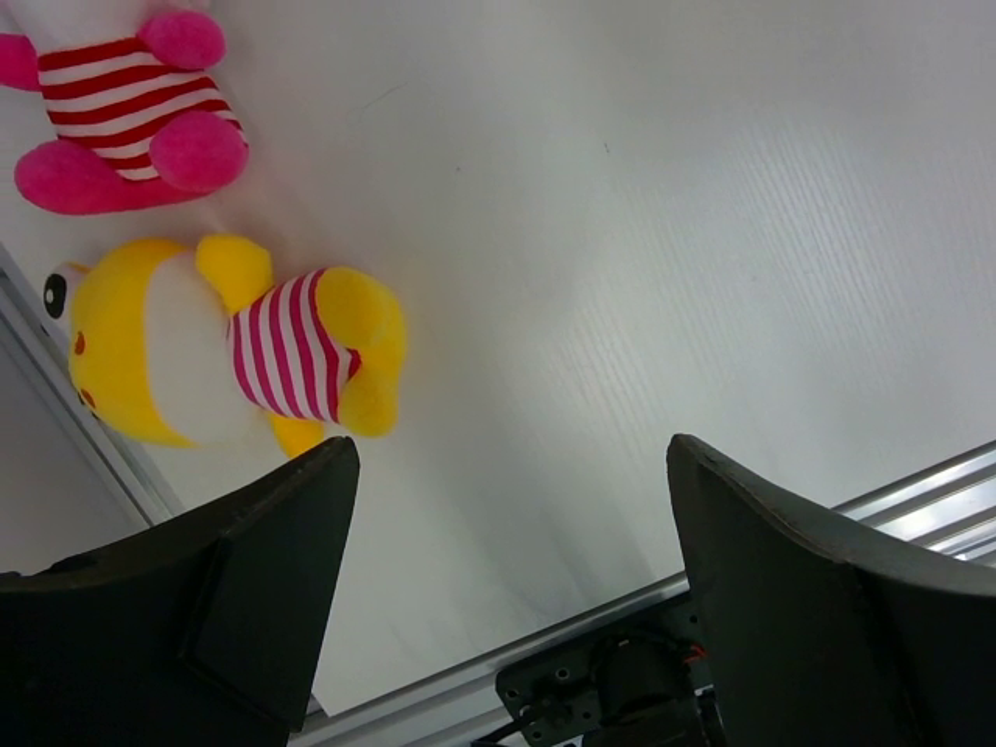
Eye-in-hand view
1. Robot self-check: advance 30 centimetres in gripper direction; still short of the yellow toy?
No.
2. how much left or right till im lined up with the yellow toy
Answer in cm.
16.2 to the left
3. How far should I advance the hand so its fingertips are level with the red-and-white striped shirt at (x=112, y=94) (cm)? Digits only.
19.8
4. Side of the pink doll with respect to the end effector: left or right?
left
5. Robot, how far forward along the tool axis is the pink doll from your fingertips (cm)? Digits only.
19.7
